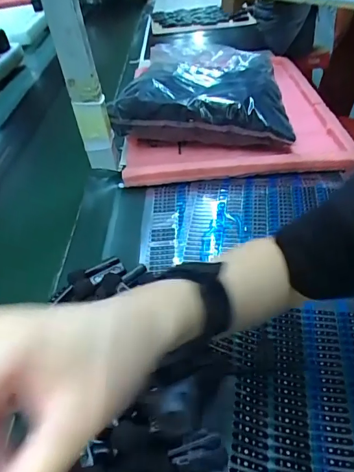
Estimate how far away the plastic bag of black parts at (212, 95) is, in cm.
69.5
